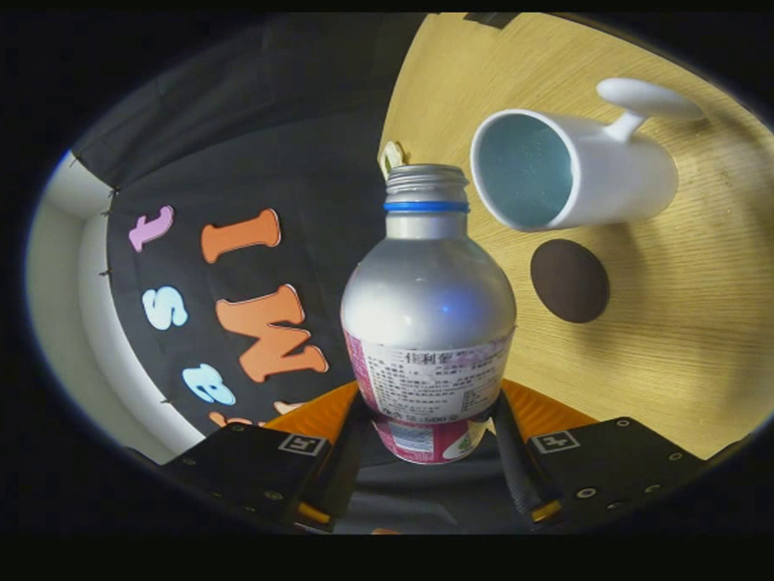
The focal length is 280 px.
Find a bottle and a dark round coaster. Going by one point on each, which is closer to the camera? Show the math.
Bottle: at (427, 298), depth: about 7.8 cm
Dark round coaster: at (571, 285), depth: about 19.7 cm
Comparison: 7.8 < 19.7
Closer: bottle
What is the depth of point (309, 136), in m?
0.61
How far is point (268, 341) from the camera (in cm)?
63.4
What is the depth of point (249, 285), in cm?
61.2
